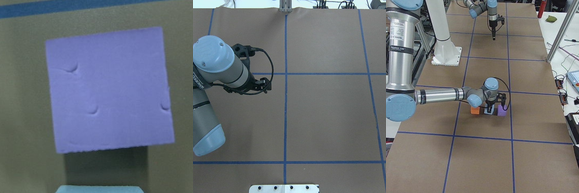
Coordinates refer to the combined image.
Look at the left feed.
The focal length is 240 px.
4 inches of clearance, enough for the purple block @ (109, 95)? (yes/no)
yes
